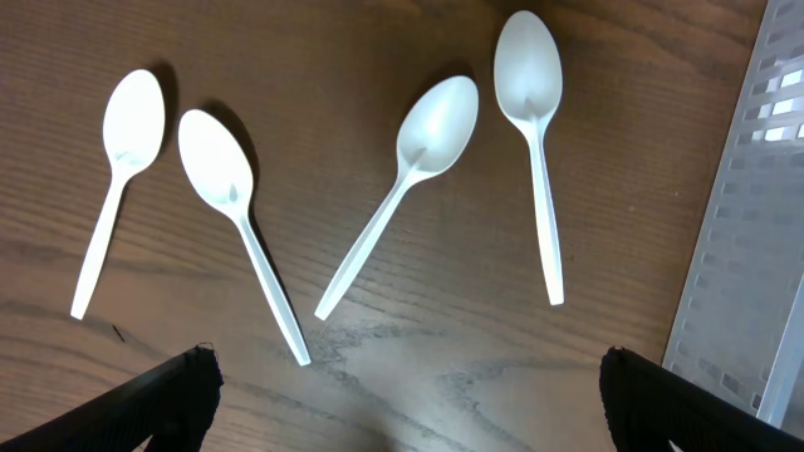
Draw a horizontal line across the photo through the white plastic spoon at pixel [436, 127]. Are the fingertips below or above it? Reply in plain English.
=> In the photo, the fingertips are below the white plastic spoon at pixel [436, 127].
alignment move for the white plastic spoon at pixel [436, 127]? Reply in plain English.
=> 1.8 centimeters to the right and 2.1 centimeters up to line up with the white plastic spoon at pixel [436, 127].
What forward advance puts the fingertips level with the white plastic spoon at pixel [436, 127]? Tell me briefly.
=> 16.1 centimeters along the approach axis.
